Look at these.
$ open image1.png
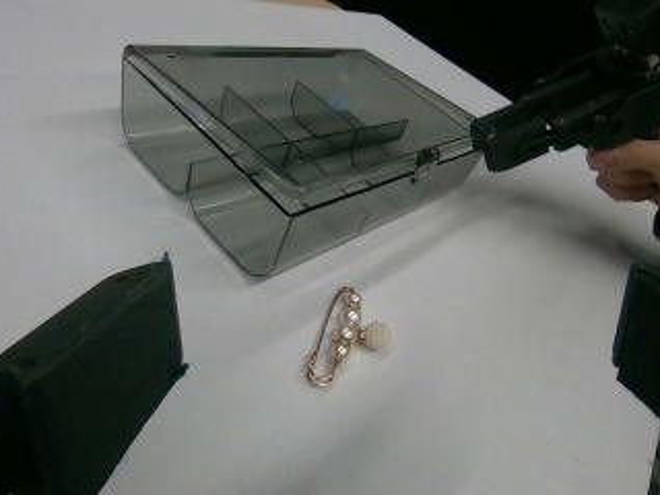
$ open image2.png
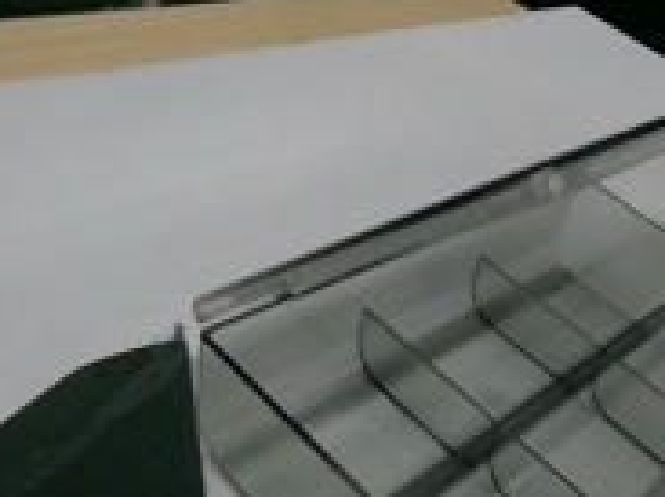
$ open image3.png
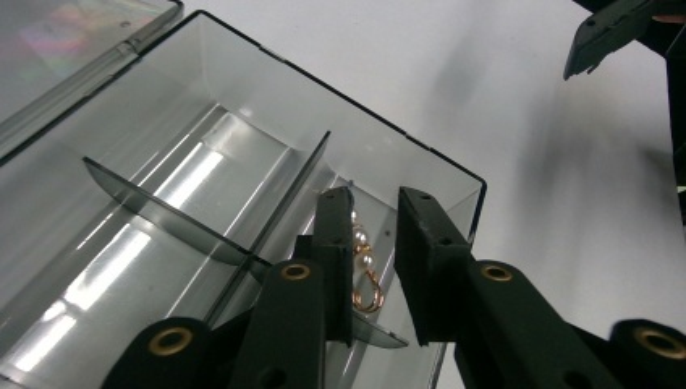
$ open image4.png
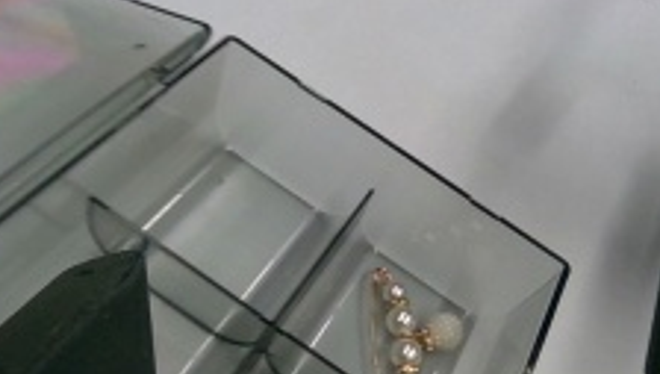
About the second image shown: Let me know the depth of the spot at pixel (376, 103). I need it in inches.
17 inches
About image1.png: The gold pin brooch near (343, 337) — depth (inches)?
7 inches
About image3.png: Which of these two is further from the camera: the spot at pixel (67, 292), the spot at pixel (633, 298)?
the spot at pixel (633, 298)
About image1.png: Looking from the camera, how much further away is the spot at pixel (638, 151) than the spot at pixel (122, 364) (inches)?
8 inches
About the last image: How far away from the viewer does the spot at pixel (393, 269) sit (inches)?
9 inches
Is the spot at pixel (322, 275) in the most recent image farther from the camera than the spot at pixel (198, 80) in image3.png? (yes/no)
yes
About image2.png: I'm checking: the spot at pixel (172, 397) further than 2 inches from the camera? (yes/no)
yes
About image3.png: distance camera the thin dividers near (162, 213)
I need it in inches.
5 inches
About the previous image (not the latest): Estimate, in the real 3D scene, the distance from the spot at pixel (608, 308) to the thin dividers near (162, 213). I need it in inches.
8 inches
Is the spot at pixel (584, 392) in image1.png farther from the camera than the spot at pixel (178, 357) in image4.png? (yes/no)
yes
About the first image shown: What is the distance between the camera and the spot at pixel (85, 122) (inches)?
10 inches
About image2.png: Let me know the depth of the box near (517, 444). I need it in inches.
10 inches
